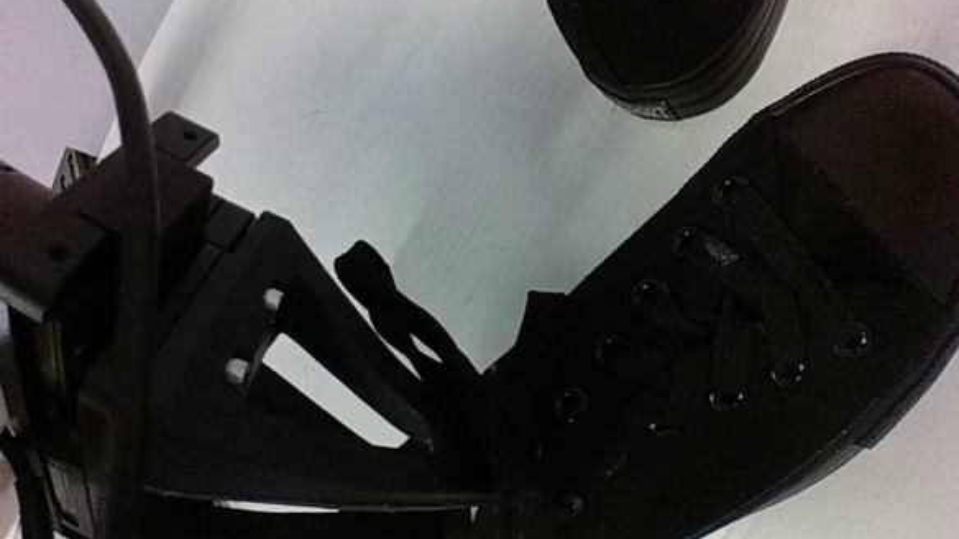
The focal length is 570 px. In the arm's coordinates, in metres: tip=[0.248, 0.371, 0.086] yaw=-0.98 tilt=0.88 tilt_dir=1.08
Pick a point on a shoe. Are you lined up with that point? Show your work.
Shoe: pixel (775, 317)
Where the gripper would land if lowered vertically: (526, 511)
Error right in the image ≈ 0.043 m
Error up in the image ≈ 0.035 m
Image right, in the arm's axes = (cos(yaw), sin(yaw)) = (cos(-0.98), sin(-0.98)) = (0.557, -0.830)
Image up, in the arm's axes = (-sin(yaw), cos(yaw)) = (0.830, 0.557)
Move = error right · image right + error up · image up = 0.043 · (0.557, -0.830) + 0.035 · (0.830, 0.557) = (0.053, -0.016) m
Target = tip + move = (0.248, 0.371) + (0.053, -0.016) = (0.301, 0.355) m
Distance to move = √(0.053² + (-0.016)²) = 0.055 m
Lined up (within 0.02 m)? 0.055 ≥ 0.02, so no
